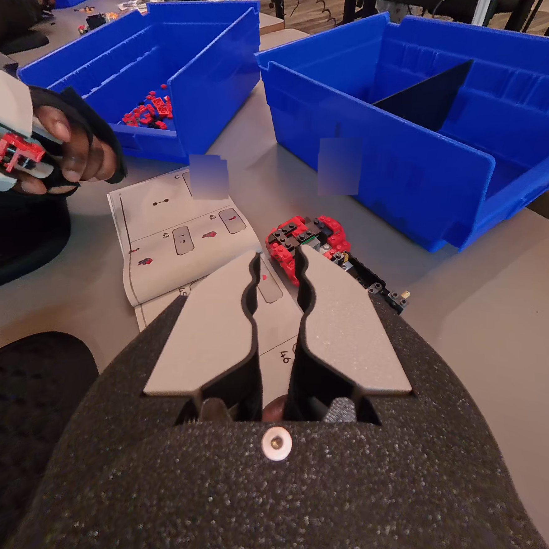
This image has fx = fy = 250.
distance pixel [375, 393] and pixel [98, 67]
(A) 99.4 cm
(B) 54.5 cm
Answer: B
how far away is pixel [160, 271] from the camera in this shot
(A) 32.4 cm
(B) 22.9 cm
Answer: B
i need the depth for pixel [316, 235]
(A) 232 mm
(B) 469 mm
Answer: A
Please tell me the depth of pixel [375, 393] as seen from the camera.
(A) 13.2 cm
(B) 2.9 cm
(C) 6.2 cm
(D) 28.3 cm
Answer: C
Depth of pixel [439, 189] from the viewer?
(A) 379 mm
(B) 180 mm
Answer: B
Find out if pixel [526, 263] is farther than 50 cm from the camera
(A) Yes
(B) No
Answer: B
